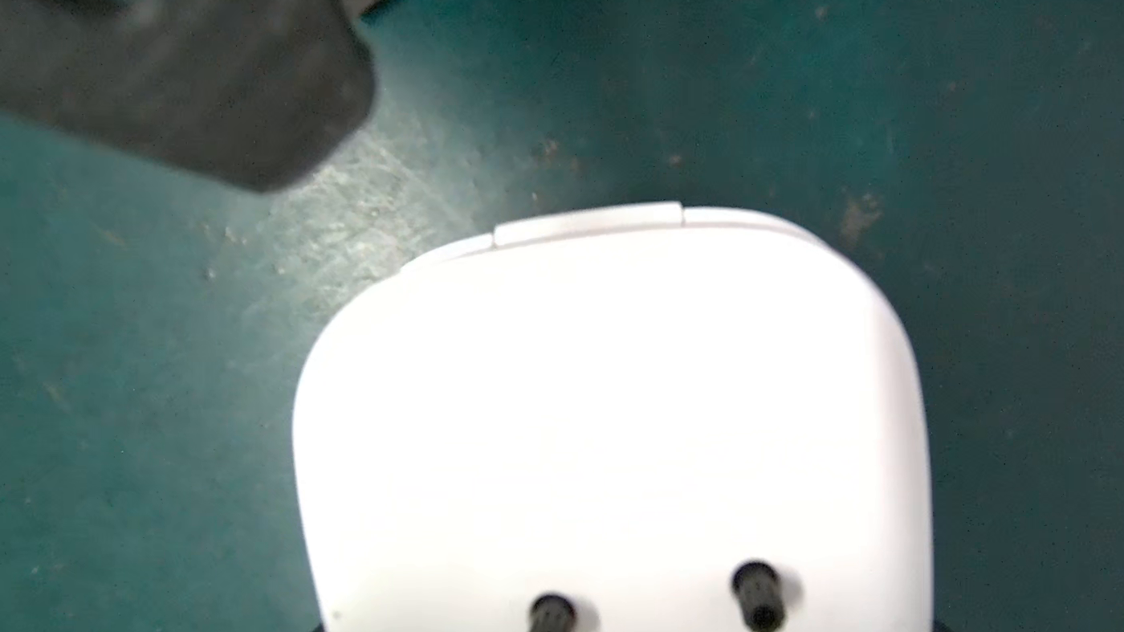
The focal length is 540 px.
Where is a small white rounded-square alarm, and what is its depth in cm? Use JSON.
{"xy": [610, 444], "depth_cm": 7.2}
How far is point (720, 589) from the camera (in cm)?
7.3
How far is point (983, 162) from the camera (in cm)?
10.9
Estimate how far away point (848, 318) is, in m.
0.069
